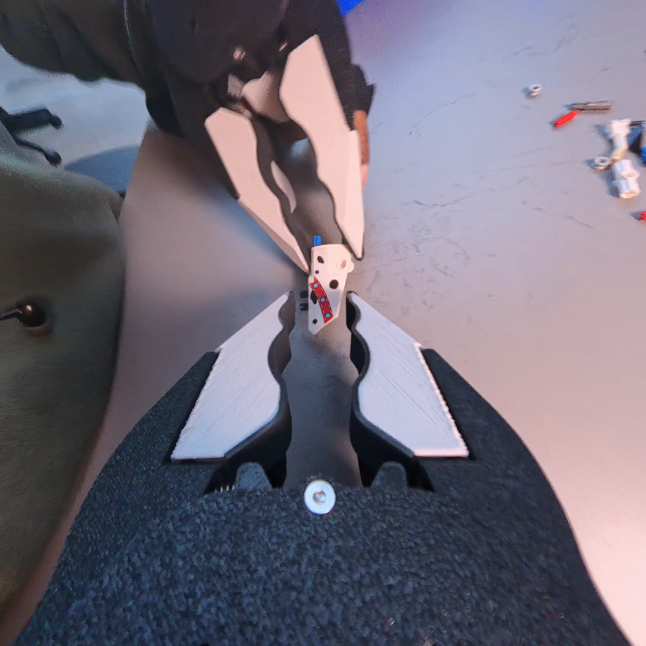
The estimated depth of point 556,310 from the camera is 153 millimeters.
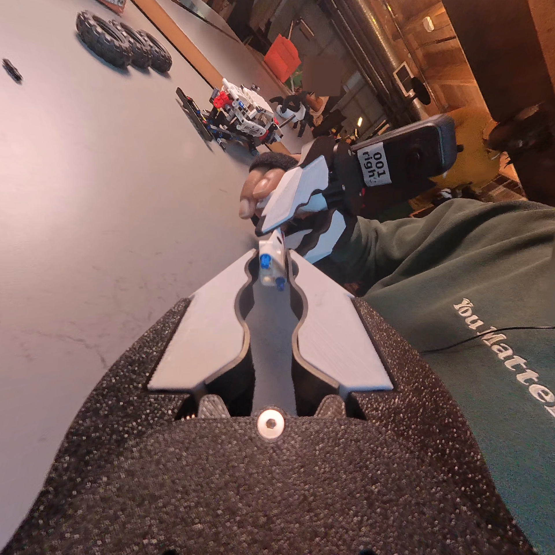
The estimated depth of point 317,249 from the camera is 188 millimeters.
